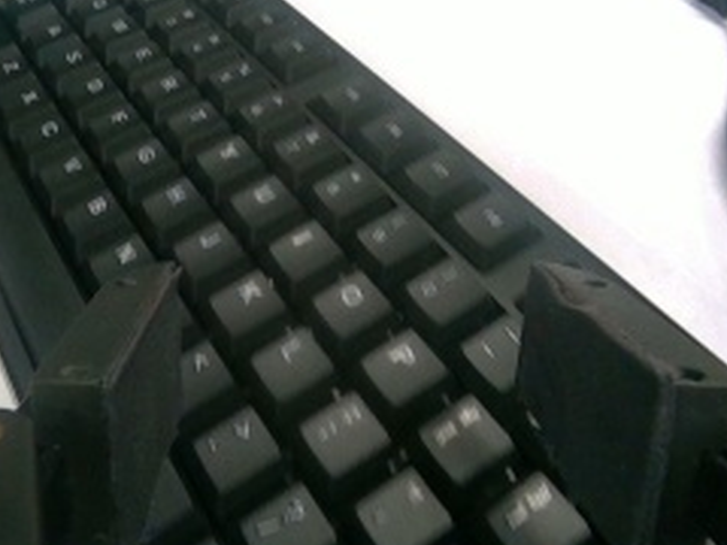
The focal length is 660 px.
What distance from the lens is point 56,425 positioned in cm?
6.6

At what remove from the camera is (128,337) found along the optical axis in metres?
0.07

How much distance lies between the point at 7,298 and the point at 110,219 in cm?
3.2

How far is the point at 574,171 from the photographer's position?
20.2 centimetres

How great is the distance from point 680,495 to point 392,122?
0.13 meters

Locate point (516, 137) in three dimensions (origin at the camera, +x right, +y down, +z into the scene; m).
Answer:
(0.047, -0.042, 0.210)

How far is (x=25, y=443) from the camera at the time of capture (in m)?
0.06

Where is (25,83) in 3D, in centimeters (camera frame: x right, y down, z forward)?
(-10.7, -6.0, 19.8)

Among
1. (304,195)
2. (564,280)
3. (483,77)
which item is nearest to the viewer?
(564,280)

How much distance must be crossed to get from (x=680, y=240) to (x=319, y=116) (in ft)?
0.34

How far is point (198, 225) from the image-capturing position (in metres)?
0.16

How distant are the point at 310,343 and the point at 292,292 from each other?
0.051 feet

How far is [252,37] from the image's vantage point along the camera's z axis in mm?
207

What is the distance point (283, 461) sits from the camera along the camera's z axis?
12.8cm

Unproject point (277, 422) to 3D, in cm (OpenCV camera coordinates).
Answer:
(-1.8, 3.1, 13.4)

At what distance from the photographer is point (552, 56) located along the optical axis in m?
0.23

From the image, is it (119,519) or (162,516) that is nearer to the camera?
(119,519)

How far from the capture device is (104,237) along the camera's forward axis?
161mm

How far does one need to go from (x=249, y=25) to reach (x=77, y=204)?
0.08 meters

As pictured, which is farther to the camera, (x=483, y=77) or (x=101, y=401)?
(x=483, y=77)

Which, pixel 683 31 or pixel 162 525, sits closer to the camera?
pixel 162 525

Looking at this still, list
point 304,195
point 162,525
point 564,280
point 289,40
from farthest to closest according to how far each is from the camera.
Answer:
point 289,40
point 304,195
point 162,525
point 564,280

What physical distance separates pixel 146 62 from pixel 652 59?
16.8 cm
